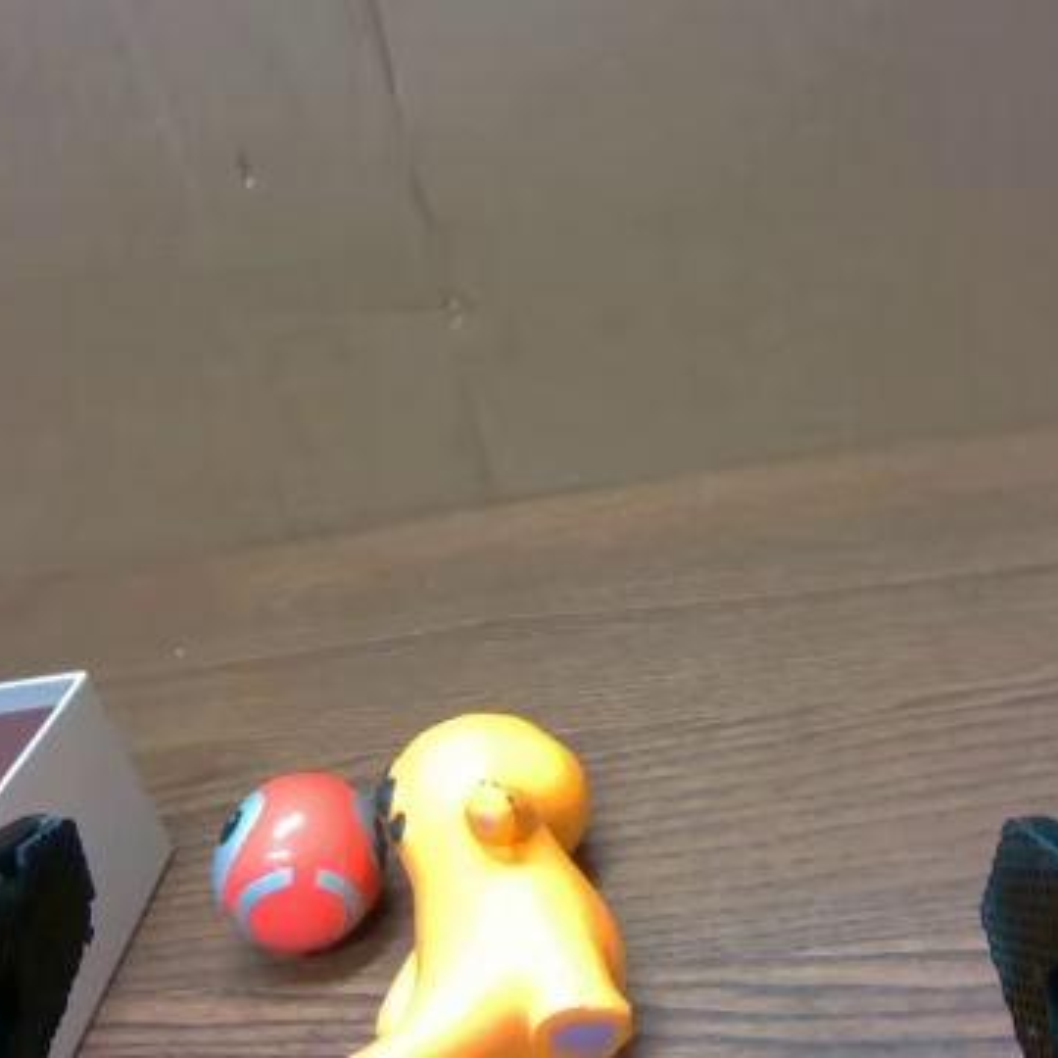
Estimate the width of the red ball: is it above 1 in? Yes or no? yes
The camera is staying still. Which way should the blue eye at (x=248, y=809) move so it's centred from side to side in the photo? right
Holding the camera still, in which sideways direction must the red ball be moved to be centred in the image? right
